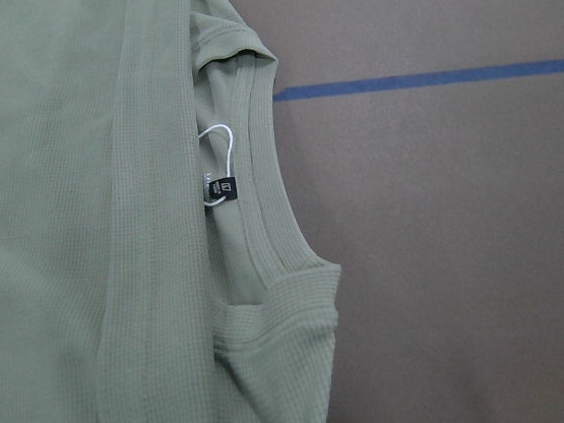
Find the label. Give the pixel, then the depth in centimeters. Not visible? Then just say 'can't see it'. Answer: 224,188, 25 cm
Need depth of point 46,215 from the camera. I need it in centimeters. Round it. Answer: Approximately 26 cm
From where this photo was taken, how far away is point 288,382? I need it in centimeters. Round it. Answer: Approximately 17 cm
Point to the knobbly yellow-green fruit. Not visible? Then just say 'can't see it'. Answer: can't see it
